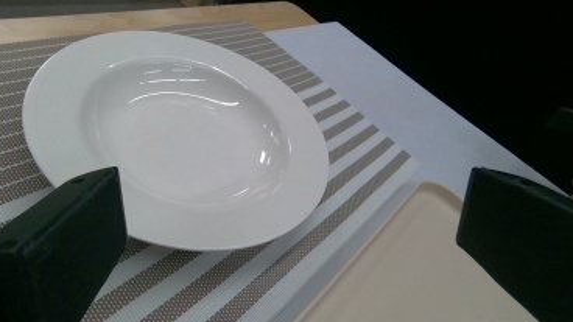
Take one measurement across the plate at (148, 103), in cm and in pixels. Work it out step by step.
Actual span ≈ 20.4 cm
Edge pixels: (52, 56), (302, 221)
Apparent span = √((302 - 52)² + (221 - 56)²) = 300 px
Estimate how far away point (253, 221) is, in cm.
21.0
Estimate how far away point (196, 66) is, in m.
0.30
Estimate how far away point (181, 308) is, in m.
0.19
